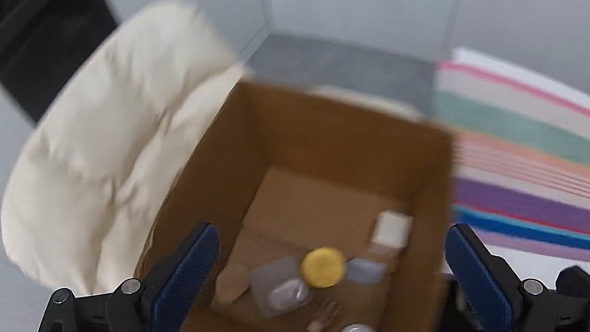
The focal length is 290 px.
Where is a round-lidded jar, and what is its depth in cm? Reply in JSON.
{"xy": [322, 267], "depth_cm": 36.7}
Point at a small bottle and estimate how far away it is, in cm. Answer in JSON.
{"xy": [367, 270], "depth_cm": 41.1}
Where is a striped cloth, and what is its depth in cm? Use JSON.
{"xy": [539, 166], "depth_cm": 46.4}
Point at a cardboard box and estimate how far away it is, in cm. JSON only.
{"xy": [333, 129], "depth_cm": 38.0}
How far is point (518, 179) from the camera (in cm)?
45.4
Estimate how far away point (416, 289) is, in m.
0.287
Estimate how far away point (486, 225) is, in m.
0.413
